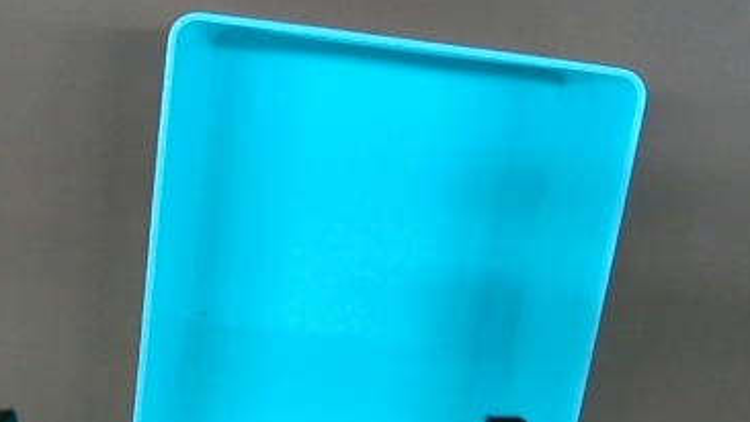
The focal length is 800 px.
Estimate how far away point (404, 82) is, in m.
0.485
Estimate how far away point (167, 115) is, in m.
0.374
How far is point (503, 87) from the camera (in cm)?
48.4
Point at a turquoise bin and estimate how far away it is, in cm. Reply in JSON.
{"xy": [384, 222], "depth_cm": 49.7}
